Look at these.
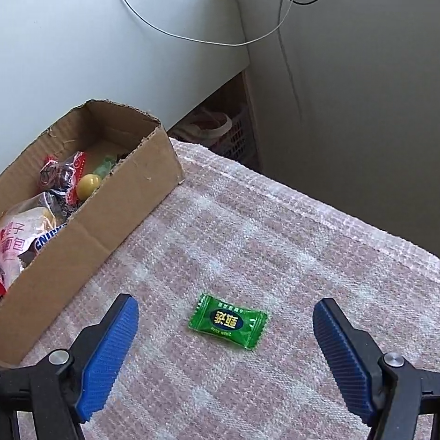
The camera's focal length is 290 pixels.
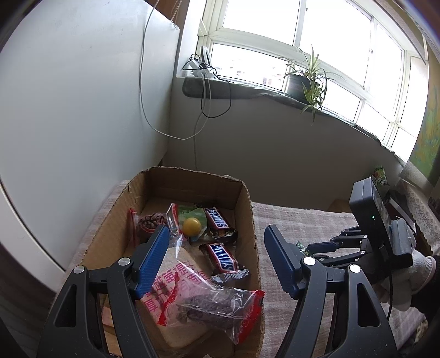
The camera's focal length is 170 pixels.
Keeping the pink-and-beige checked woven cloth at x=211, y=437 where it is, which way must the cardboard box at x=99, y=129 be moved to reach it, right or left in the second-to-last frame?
right
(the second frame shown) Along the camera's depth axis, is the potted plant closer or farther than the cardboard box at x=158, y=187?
farther
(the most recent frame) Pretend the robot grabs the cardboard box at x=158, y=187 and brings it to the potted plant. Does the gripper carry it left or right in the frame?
right
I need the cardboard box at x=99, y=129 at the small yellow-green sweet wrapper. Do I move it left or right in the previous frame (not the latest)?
right
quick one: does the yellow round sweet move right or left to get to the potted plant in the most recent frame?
right
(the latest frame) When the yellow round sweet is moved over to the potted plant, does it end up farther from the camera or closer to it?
farther
